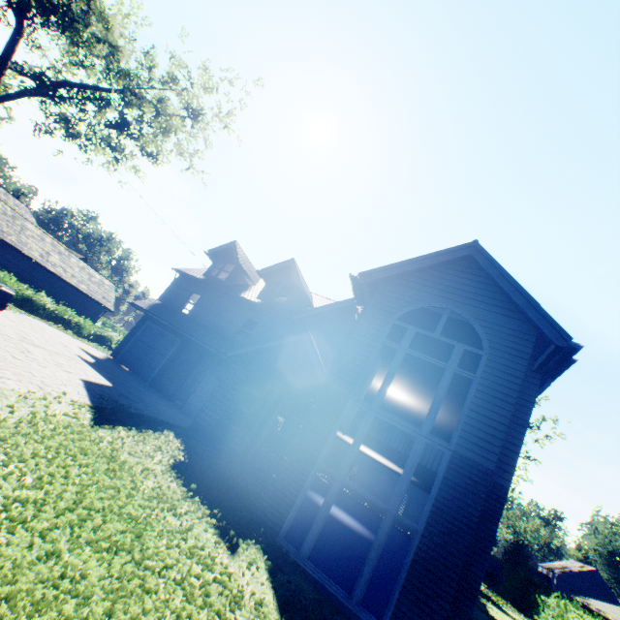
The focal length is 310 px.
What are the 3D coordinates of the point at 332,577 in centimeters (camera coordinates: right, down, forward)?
(49, 579, 670)

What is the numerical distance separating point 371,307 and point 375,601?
6935mm

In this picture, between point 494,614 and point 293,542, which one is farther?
point 494,614

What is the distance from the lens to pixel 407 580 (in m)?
5.86

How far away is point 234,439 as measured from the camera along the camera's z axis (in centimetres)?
1195

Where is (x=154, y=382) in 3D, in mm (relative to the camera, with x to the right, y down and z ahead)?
(-8770, 4071, 17484)

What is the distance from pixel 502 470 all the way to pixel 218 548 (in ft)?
21.0

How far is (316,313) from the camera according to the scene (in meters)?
16.5

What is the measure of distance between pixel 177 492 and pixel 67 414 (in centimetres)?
354

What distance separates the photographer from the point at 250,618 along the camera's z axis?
4602 mm

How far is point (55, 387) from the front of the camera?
28.1ft

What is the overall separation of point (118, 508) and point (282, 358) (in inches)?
326

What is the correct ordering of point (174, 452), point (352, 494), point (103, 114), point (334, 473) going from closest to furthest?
point (334, 473) → point (174, 452) → point (103, 114) → point (352, 494)

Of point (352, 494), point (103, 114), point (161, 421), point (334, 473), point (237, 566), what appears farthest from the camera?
point (352, 494)

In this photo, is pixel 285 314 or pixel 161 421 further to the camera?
pixel 285 314

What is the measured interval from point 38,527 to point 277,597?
3815 millimetres

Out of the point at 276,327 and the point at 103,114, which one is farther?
the point at 103,114

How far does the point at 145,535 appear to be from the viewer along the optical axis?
5.04 metres

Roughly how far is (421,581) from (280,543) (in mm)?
2875

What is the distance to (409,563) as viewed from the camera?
5.97 m

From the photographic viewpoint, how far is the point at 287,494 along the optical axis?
716 cm

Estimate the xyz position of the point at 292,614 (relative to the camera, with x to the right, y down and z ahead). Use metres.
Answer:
(-0.29, 4.90, 4.98)

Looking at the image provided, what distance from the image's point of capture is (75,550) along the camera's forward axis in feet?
12.8
